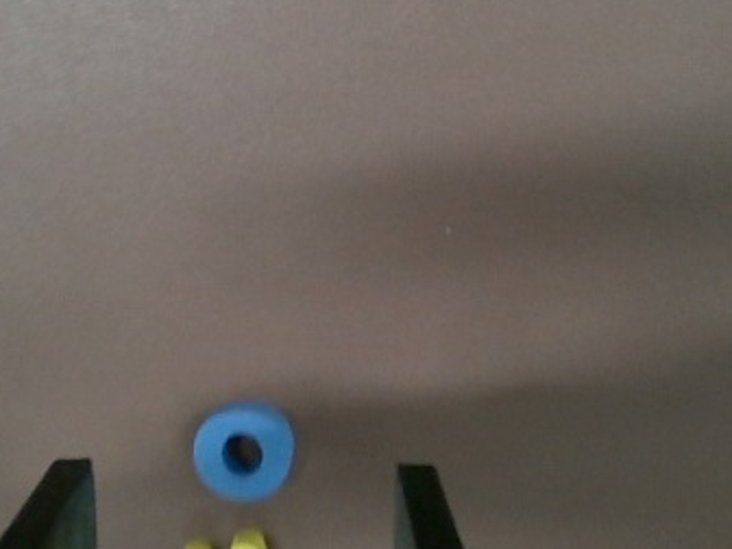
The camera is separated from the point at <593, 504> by 228 mm.
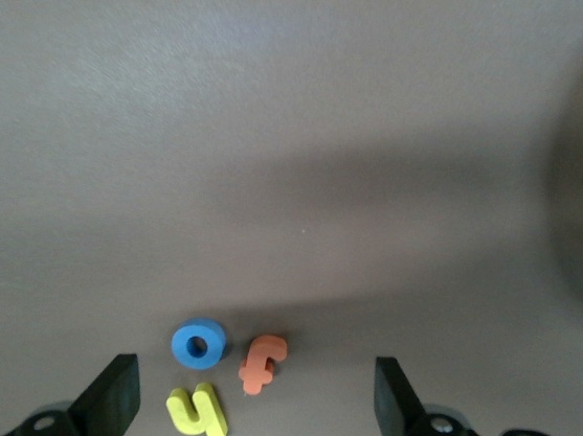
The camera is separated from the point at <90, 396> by 119 mm.
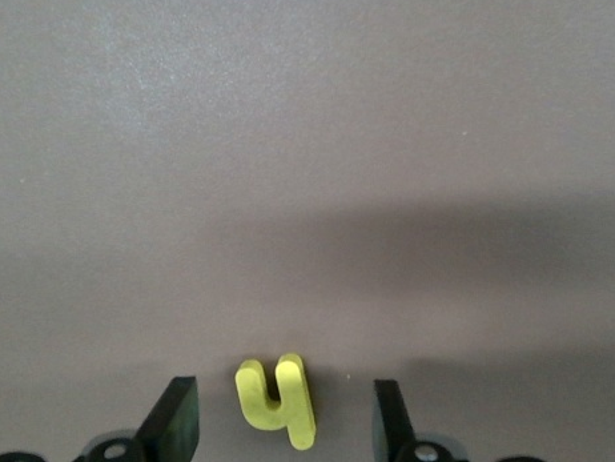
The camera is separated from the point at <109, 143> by 180 mm.
